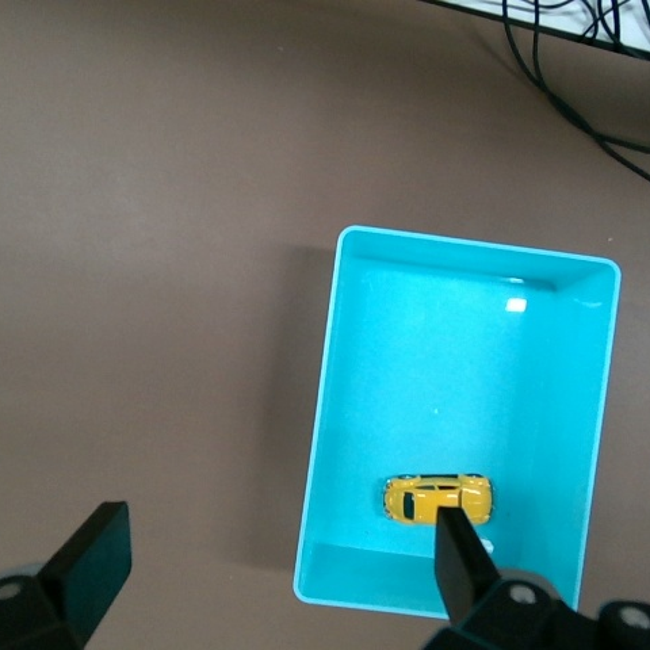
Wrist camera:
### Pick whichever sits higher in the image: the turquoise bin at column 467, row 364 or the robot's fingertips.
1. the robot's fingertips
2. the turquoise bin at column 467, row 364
2

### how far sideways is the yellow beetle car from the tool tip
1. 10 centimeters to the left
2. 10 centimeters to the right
2

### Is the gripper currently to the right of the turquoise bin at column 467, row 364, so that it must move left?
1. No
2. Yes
1

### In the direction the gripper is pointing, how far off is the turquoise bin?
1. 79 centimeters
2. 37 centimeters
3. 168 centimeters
2

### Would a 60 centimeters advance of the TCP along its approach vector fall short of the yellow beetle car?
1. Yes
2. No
2

